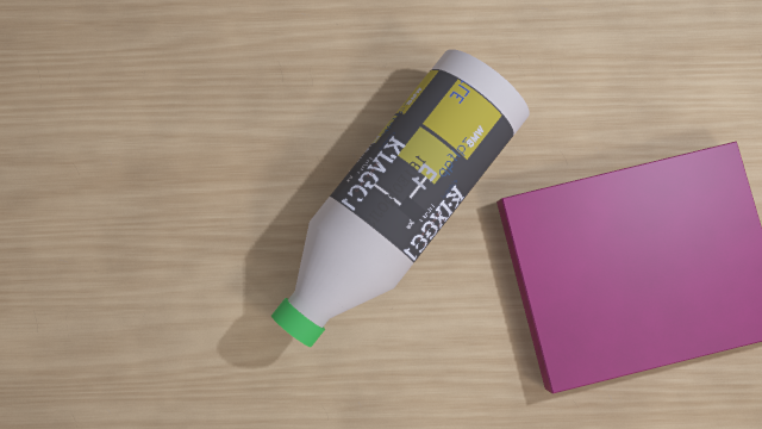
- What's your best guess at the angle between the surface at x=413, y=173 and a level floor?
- 1 deg
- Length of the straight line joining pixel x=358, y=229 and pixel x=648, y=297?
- 181 millimeters
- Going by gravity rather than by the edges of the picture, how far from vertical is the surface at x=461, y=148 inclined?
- 66 deg
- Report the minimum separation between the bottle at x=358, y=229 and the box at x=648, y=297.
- 19 millimeters
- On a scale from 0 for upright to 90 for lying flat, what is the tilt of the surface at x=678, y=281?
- 90 deg
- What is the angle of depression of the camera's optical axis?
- 85 deg
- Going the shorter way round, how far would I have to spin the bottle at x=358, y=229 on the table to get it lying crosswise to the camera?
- 52 deg
